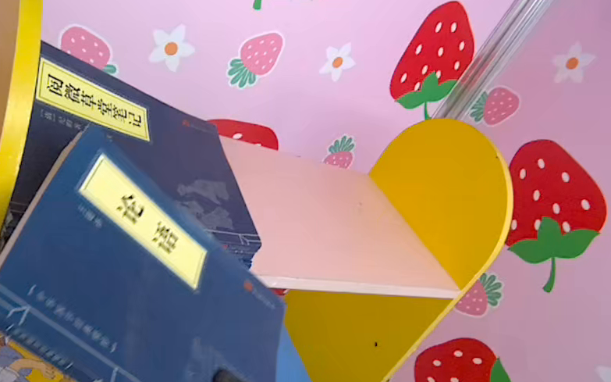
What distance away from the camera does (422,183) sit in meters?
0.666

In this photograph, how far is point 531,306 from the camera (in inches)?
34.20

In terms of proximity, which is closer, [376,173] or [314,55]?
[376,173]

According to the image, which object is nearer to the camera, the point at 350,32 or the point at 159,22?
the point at 159,22

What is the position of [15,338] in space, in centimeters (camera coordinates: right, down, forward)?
(-12.2, 5.8, 20.8)

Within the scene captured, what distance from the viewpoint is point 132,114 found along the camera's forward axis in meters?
0.395

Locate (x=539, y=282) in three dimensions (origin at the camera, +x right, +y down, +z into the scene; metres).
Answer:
(0.361, 0.135, 0.864)

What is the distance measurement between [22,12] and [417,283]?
0.437 meters

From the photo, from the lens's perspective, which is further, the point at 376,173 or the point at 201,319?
the point at 376,173

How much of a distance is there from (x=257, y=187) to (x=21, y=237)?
30.8 cm

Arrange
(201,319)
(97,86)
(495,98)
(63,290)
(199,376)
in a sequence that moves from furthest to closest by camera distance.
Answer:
1. (495,98)
2. (97,86)
3. (201,319)
4. (199,376)
5. (63,290)

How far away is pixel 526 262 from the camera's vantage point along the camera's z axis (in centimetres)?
88.4

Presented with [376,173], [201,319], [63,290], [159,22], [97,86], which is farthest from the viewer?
[376,173]

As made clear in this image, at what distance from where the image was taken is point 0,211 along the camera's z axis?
0.891 ft

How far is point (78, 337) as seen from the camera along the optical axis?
22.9cm

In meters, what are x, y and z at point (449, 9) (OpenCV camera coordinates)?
(0.230, -0.276, 0.881)

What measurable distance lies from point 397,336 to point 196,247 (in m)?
0.408

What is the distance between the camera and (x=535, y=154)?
35.36 inches

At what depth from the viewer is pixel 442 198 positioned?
64.3 centimetres

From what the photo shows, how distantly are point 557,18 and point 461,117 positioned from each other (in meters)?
0.213

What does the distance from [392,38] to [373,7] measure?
0.071 metres

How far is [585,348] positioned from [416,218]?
34.9cm

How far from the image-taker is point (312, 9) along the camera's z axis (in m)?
0.762
